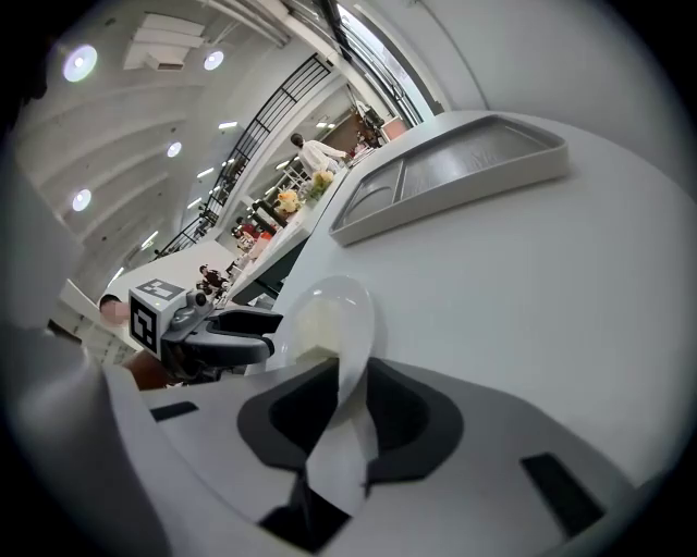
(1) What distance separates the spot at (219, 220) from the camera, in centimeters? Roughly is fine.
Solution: 508 centimeters
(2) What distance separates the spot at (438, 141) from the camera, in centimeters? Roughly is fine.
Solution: 24 centimeters
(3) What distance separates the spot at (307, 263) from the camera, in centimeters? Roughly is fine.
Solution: 33 centimeters
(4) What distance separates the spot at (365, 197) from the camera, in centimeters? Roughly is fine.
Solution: 28 centimeters
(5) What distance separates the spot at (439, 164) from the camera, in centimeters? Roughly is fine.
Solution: 20 centimeters
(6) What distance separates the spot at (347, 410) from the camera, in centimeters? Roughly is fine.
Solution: 10 centimeters
